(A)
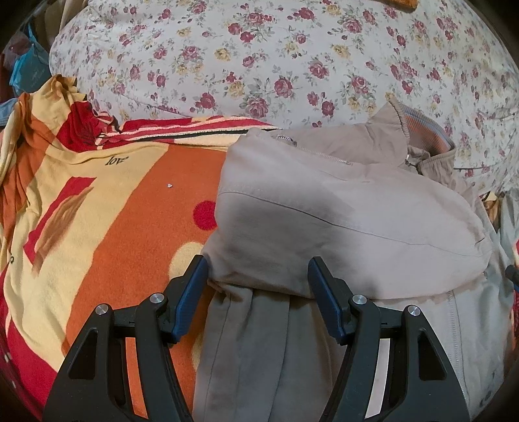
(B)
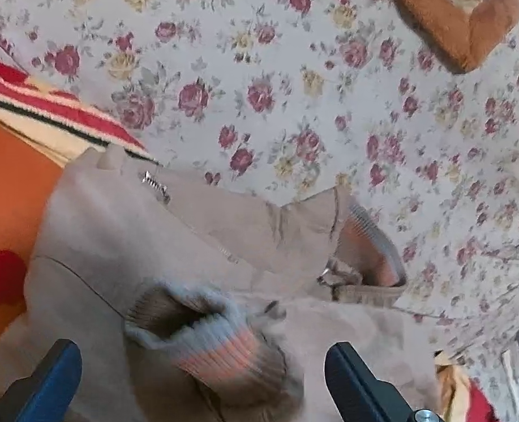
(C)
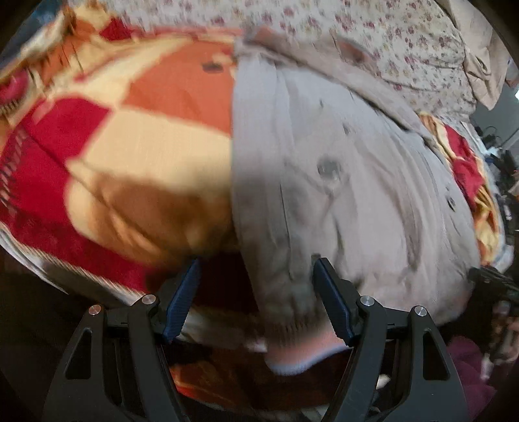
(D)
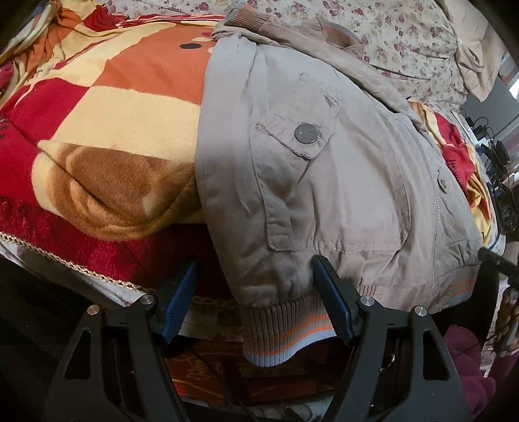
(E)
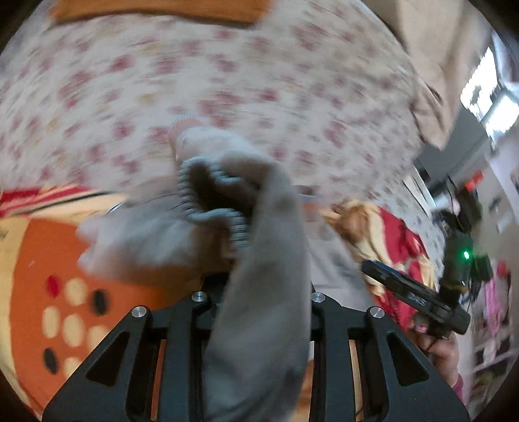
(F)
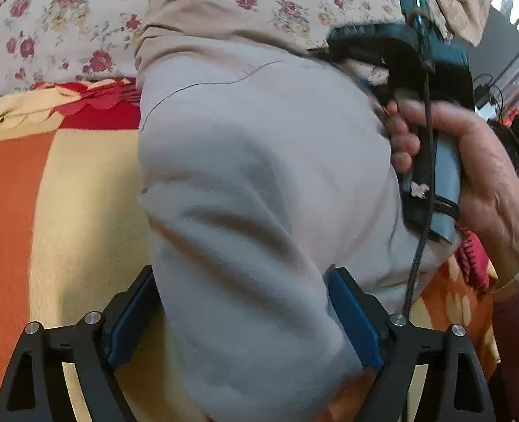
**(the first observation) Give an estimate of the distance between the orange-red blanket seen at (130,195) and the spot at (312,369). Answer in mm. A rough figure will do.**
220

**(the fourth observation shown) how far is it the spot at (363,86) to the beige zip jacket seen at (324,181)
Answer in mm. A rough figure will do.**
252

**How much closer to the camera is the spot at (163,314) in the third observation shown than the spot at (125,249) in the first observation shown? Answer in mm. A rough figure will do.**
74

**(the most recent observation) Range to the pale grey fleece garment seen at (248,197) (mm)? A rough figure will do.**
81

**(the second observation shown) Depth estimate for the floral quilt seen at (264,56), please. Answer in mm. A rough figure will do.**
291

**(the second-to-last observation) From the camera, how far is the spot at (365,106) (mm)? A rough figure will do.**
384

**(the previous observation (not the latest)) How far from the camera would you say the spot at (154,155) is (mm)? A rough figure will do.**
260

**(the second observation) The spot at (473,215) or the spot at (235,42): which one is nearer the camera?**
spot at (235,42)

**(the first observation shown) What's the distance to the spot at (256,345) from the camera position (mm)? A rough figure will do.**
93

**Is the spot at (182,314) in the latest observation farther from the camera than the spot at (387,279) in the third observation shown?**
nope

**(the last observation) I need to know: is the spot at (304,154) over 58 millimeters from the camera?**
yep

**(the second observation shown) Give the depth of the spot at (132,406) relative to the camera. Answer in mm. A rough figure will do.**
123

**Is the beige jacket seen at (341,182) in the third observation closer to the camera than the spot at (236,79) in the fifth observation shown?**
yep

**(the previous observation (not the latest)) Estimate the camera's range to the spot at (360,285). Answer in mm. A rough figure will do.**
300

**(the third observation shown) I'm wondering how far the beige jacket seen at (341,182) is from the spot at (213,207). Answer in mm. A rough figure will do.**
95

